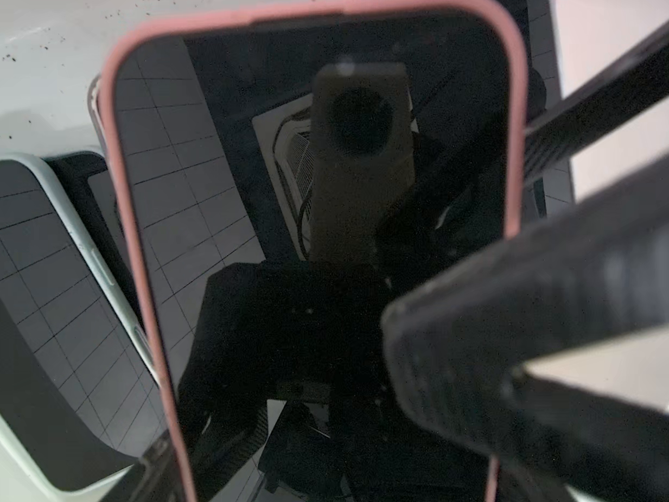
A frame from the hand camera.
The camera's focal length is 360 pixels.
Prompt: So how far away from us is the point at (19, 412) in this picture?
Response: 6.7 inches.

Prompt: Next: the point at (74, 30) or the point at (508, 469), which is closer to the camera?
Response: The point at (508, 469).

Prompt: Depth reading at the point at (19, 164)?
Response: 5.6 inches.

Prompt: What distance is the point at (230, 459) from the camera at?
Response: 3.5 inches.

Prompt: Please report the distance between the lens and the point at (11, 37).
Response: 5.9 inches.

